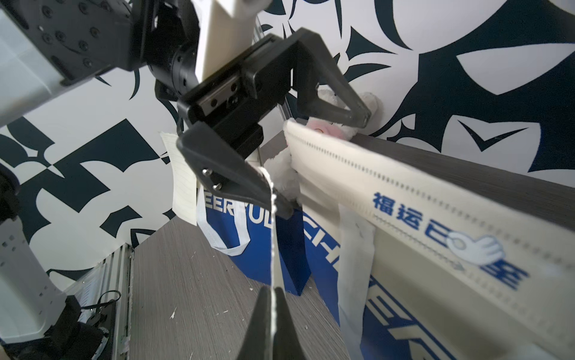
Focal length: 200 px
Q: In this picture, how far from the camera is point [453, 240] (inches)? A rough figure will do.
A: Approximately 3 in.
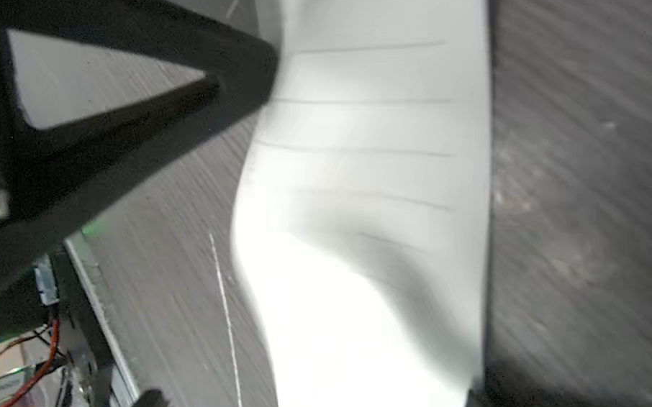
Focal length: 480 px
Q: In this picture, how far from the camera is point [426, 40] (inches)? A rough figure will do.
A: Approximately 3 in.
